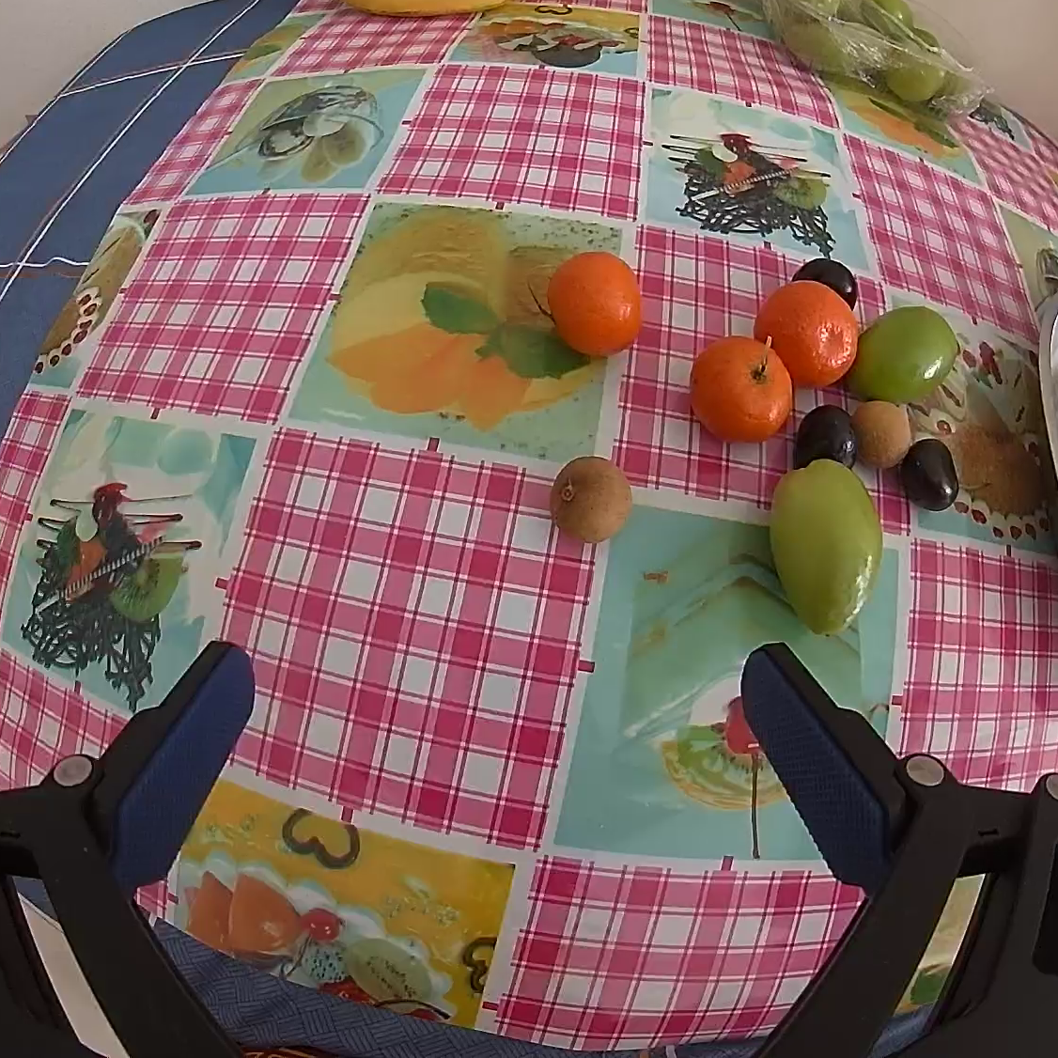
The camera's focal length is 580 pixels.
Q: Reading the image from right to left, which do you come to first, the small brown fruit at 588,500 or the tangerine at 813,326?
A: The tangerine.
Q: Would pulling the small brown fruit at 588,500 toward the green fruit at 823,521 mean dragging it to the right in the image?
A: Yes.
Q: Hit the tangerine at 813,326 from its left side, as seen in the image: would it move toward the picture's middle?
A: No.
Q: Once the picture is rotated 180 degrees, which would have the smaller top-origin y pixel value, the tangerine at 813,326 or the green fruit at 823,521?
A: The green fruit.
